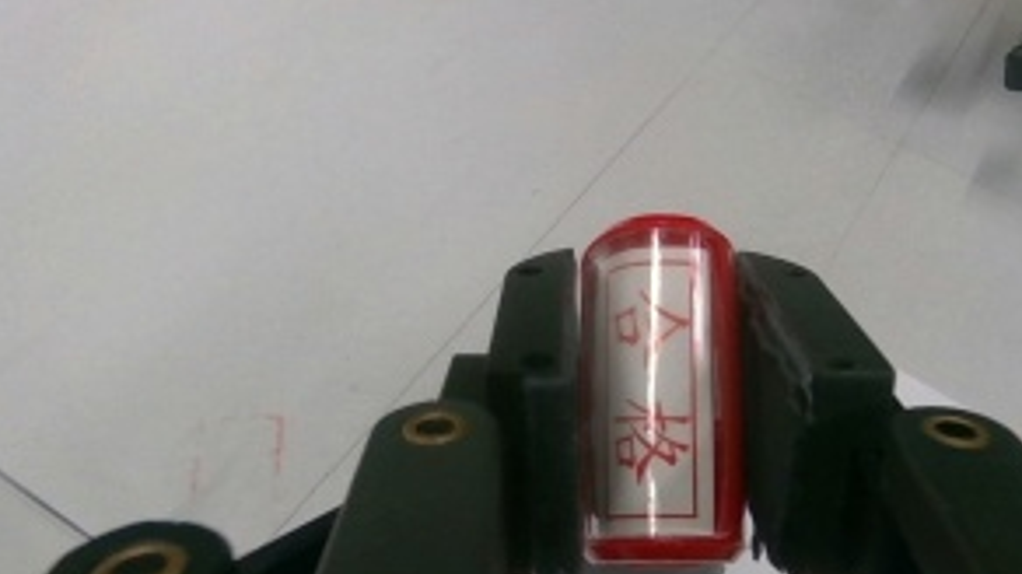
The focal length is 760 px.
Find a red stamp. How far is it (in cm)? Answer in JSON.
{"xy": [659, 393], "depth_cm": 10.1}
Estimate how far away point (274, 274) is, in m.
0.253
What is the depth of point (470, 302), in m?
0.255
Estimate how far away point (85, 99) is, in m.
0.281
